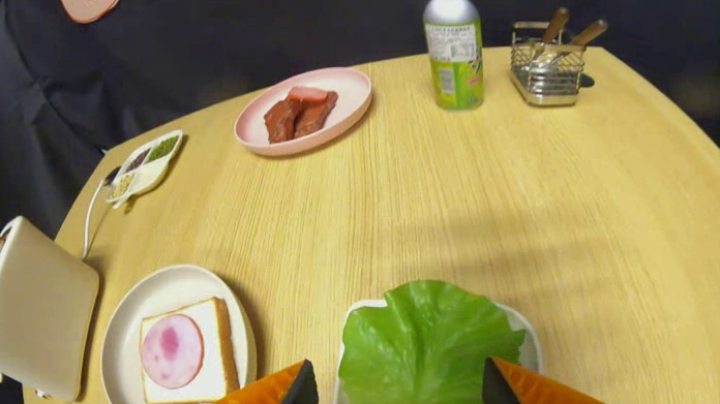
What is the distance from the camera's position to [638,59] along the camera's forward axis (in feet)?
1.567

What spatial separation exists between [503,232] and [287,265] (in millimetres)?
200

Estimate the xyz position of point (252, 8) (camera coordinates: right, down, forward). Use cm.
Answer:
(-22.6, -44.9, 55.4)

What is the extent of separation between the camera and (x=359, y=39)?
60.0 cm

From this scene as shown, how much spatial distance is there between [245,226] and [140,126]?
0.831 metres

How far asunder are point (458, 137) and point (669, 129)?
11.48 inches

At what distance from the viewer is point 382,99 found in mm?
473

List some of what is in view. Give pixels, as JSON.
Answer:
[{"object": "leafy greens", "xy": [417, 377]}]

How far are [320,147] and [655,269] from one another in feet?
1.311

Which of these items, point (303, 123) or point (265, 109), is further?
point (265, 109)

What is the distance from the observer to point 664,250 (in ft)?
0.670

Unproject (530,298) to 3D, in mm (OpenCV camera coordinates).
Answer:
(127, 82, 222)

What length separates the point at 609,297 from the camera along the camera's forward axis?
199 millimetres

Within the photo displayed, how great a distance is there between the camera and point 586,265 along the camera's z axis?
0.225m

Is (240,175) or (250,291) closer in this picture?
(250,291)

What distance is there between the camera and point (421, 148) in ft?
1.233

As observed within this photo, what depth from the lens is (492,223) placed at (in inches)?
11.04

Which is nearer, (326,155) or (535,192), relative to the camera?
(535,192)
